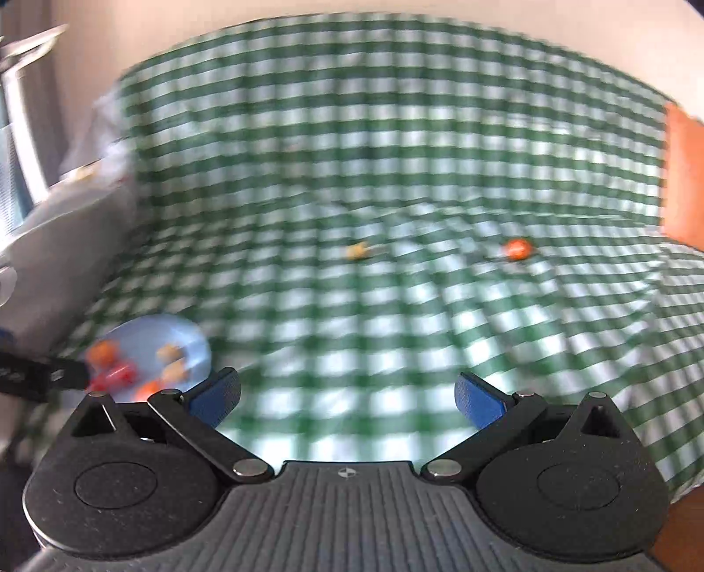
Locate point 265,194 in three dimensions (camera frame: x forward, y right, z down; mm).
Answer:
(629, -166, -203)

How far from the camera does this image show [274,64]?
0.530 meters

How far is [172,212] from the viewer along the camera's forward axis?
0.641m

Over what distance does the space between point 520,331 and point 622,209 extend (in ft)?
2.005

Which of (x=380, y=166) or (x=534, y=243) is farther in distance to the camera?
(x=380, y=166)

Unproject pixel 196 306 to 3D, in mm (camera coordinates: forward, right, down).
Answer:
(447, -223, 18)

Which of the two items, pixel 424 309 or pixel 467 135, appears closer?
pixel 424 309

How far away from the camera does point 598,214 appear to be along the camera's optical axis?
62.1cm

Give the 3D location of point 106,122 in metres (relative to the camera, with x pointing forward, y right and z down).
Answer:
(0.556, -0.592, -0.422)

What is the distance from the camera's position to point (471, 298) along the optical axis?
0.445 meters

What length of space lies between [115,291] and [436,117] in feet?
2.280

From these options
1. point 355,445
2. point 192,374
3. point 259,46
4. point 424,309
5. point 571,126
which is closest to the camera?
point 355,445

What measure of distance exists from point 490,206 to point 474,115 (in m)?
0.197

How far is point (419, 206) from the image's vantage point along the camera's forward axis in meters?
0.622

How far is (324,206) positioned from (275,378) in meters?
0.367

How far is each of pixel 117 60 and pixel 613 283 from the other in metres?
1.350

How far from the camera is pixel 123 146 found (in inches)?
22.26

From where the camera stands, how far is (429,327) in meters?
0.416

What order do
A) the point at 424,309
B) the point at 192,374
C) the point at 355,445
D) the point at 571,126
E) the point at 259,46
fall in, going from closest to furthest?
the point at 355,445, the point at 192,374, the point at 424,309, the point at 259,46, the point at 571,126

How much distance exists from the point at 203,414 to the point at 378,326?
0.334 metres

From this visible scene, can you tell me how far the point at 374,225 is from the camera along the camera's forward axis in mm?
592

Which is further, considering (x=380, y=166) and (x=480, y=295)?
(x=380, y=166)

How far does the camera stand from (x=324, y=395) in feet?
1.107
